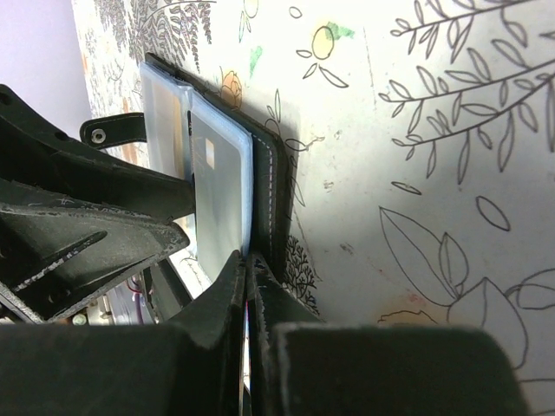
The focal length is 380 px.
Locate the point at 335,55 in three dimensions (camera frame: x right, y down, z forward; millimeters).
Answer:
(14, -37, 93)

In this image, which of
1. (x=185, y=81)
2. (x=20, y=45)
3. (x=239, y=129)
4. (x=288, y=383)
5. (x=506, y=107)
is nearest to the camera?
(x=288, y=383)

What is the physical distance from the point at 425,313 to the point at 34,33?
695mm

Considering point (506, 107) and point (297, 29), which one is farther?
point (297, 29)

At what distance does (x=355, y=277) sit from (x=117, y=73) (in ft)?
1.02

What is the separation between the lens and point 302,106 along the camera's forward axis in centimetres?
10.9

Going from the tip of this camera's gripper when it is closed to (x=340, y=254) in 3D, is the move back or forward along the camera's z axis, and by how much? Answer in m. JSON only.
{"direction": "back", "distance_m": 0.040}

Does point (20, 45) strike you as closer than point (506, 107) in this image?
No

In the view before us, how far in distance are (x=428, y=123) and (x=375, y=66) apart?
1.8cm

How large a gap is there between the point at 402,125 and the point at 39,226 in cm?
15.4

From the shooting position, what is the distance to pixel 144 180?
182mm

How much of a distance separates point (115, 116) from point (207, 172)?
12.9 cm

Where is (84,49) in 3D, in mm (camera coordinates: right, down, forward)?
(-259, -213, 485)

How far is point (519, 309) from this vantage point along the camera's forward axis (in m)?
0.07

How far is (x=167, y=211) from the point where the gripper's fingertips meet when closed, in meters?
0.06

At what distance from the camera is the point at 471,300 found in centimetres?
7.6

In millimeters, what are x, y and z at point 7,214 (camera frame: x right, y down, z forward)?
(-119, 3, 155)

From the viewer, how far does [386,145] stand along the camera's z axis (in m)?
0.09

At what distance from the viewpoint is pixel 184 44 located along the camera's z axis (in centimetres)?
17.6

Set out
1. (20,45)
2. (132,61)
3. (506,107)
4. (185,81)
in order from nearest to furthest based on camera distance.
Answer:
(506,107)
(185,81)
(132,61)
(20,45)

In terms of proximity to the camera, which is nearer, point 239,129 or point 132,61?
point 239,129

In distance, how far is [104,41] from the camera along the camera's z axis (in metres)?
0.35

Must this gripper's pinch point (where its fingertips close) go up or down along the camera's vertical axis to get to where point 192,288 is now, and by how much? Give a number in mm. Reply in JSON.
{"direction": "down", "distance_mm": 37}

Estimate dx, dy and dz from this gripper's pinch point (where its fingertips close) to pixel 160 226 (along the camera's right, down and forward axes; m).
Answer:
(-0.038, -0.012, 0.008)

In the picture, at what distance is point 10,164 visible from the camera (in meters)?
0.18

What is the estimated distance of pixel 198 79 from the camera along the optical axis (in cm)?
17.0

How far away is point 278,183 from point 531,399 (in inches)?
3.17
